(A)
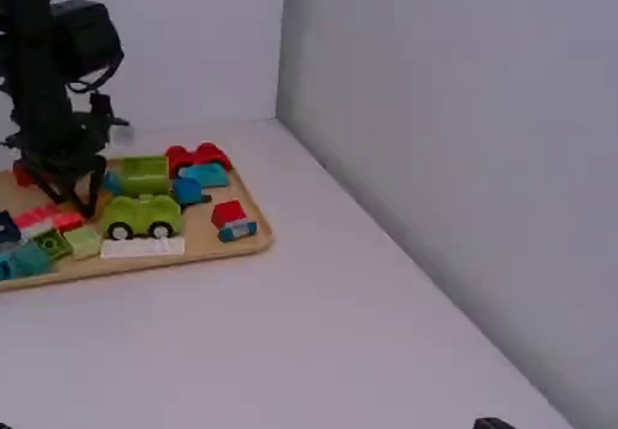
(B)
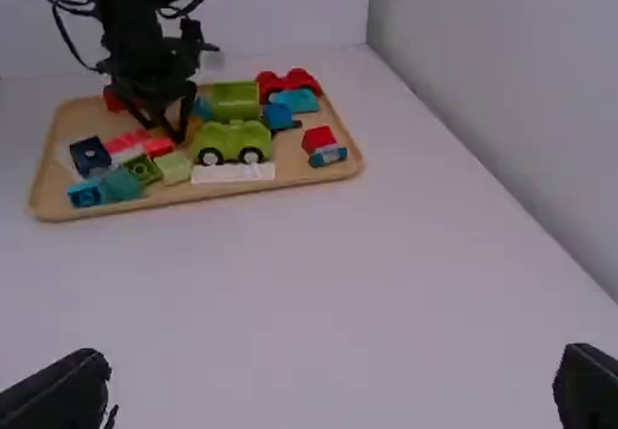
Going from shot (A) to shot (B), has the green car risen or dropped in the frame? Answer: risen
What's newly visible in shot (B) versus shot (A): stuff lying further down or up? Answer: down
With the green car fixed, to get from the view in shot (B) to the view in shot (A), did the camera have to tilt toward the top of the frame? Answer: yes
